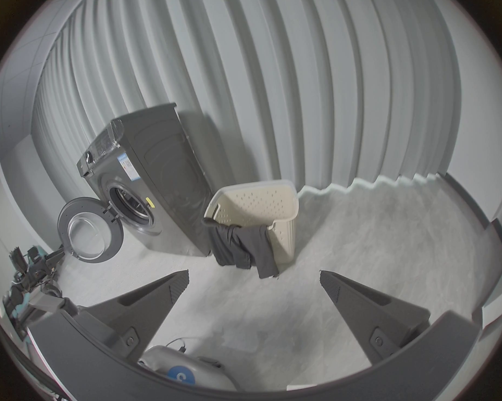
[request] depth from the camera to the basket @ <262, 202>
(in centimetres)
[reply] 74.8 cm.
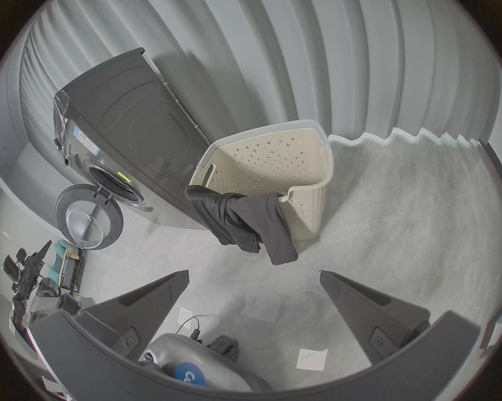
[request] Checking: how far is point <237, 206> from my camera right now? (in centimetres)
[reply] 33.3 cm.
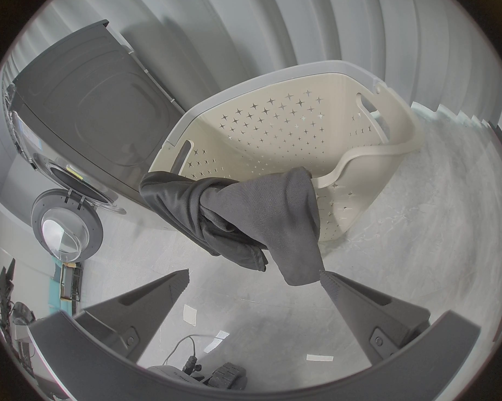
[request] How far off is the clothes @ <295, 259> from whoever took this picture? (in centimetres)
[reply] 19.2 cm.
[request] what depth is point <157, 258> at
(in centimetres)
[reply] 62.8 cm.
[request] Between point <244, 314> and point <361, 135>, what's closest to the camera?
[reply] Point <361, 135>.
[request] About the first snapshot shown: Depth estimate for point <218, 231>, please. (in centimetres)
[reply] 52.5 cm.
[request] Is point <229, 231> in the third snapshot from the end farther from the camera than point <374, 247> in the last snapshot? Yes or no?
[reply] Yes.
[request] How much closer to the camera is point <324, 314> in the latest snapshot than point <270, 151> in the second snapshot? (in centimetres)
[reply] 21.1 cm.
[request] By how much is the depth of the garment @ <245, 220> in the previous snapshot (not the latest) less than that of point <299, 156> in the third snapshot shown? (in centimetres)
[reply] 5.5 cm.
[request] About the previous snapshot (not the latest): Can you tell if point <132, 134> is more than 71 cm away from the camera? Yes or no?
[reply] No.
